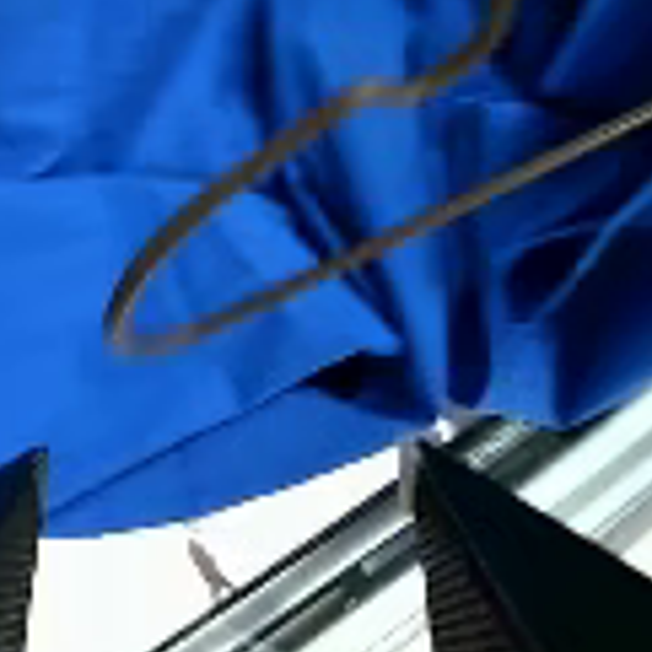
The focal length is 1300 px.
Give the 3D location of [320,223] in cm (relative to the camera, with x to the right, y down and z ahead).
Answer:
(-0.2, -3.4, 43.3)

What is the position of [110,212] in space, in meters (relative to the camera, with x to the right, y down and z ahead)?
(-0.069, -0.037, 0.414)

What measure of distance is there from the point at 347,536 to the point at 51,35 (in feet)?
0.642

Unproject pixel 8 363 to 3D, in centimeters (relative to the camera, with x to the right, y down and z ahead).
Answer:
(-9.8, 1.2, 39.3)

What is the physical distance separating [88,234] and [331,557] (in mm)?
138

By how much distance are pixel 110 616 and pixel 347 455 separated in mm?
92

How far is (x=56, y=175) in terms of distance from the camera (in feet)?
1.349

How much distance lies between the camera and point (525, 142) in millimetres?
443

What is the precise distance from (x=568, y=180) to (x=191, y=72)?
132 mm

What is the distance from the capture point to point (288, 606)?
0.438 meters

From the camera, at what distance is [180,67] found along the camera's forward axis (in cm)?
43.3

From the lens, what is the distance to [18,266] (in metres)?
0.398

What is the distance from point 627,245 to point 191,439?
16.0cm

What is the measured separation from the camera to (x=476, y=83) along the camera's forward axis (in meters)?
0.450

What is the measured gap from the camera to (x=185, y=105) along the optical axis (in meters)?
0.432

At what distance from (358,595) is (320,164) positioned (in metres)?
0.148

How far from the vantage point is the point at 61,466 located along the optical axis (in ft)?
1.287

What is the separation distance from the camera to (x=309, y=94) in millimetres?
441
